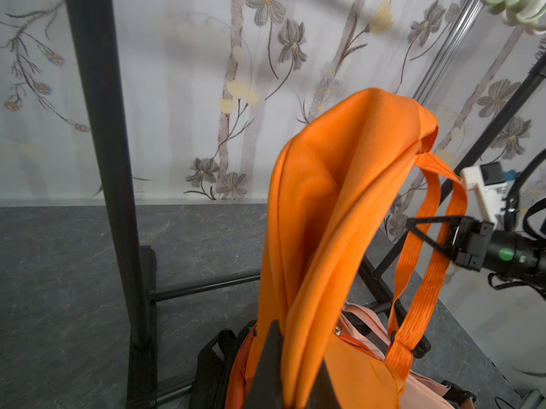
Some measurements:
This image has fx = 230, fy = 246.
Operator: How far off is the spot at pixel (90, 241) from whoever took this picture?
[A] 90.6 centimetres
[B] 51.5 centimetres
Robot: [B]
Operator: What's the range from the camera to the spot at pixel (188, 373)?
[A] 38.9 centimetres
[B] 18.4 centimetres
Robot: [A]
Operator: Estimate how far from the lens the spot at pixel (221, 48) is.
[A] 52.8 centimetres
[B] 100.2 centimetres
[C] 190.2 centimetres
[D] 361.1 centimetres
Robot: [A]
Operator: How far does the camera sit from the spot at pixel (34, 193)?
[A] 27.7 centimetres
[B] 56.5 centimetres
[C] 13.5 centimetres
[D] 115.4 centimetres
Robot: [B]
Operator: Let me know the depth of the spot at pixel (116, 77).
[A] 4.1 centimetres
[B] 8.0 centimetres
[C] 15.6 centimetres
[D] 30.3 centimetres
Robot: [C]
Operator: The spot at pixel (368, 24) — depth?
[A] 58.6 centimetres
[B] 32.6 centimetres
[C] 18.1 centimetres
Robot: [A]
Operator: distance from camera to the spot at pixel (169, 76)?
[A] 29.5 centimetres
[B] 53.0 centimetres
Robot: [B]
